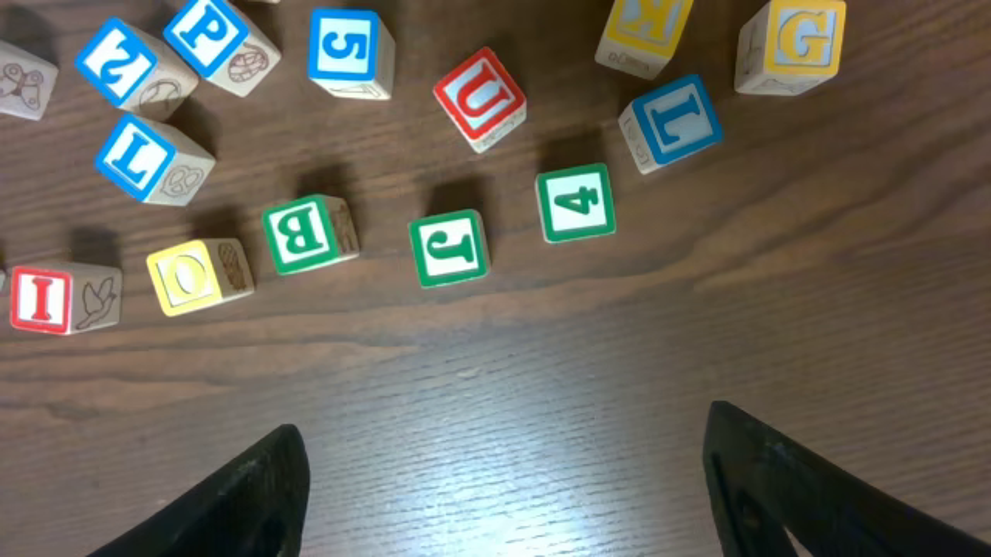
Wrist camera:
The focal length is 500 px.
The axial distance from the jaws to the wooden cube at pixel (202,271) is 135 mm.
Relative to my fingers, the wooden cube at pixel (202,271) is on my left.
Straight-line range from the fingertips to the block at pixel (480,95): 163 mm.
